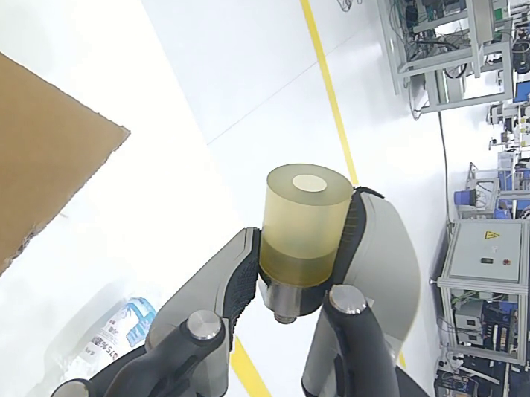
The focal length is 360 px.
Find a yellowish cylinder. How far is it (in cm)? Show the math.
Pixel: (308, 198)
Edges: (284, 283), (314, 165)
Span in pixels = sqrt((314 - 284)^2 + (283 - 165)^2) = 122 px
True span: about 3.7 cm
Distance = focal length * true span / span in pixels = 360 * 3.7 / 122 = 10.9 cm
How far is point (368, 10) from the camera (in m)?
2.775
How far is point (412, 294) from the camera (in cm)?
9.0
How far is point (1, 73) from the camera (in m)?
0.192
